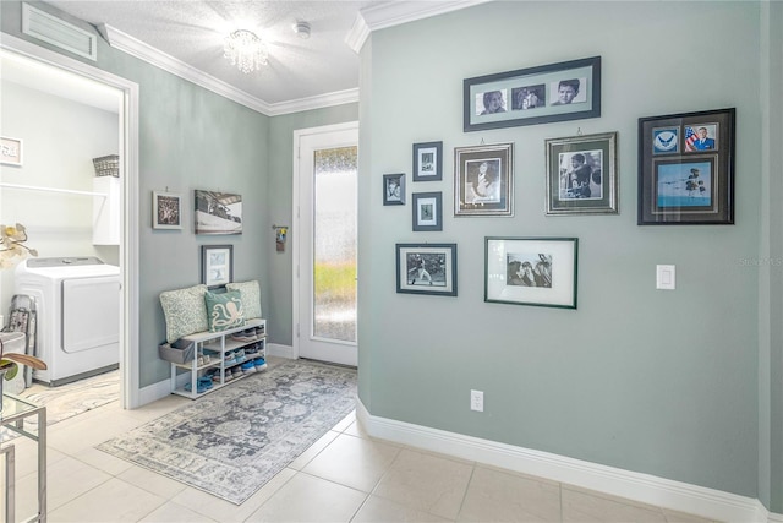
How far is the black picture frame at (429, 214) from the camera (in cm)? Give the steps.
Opposite edges: (427, 192), (427, 231)
Real span ≈ 23.5 cm
Span in pixels = 231 - 192 = 39 px
Focal length ≈ 370 px
Distance from the camera = focal length · real span / span in pixels = 370 · 23.5 / 39 = 222.9 cm
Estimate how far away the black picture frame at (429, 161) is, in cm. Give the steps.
Opposite edges: (427, 142), (427, 181)
Real span ≈ 23.4 cm
Span in pixels = 181 - 142 = 39 px
Distance from the camera = focal length · real span / span in pixels = 370 · 23.4 / 39 = 222.0 cm
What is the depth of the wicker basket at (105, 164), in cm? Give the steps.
Opposite edges: (92, 164), (119, 164)
Real span ≈ 28.0 cm
Span in pixels = 119 - 92 = 27 px
Distance from the camera = focal length · real span / span in pixels = 370 · 28.0 / 27 = 383.7 cm
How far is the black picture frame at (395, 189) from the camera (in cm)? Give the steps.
Opposite edges: (394, 173), (394, 205)
Real span ≈ 19.8 cm
Span in pixels = 205 - 173 = 32 px
Distance from the camera = focal length · real span / span in pixels = 370 · 19.8 / 32 = 228.9 cm
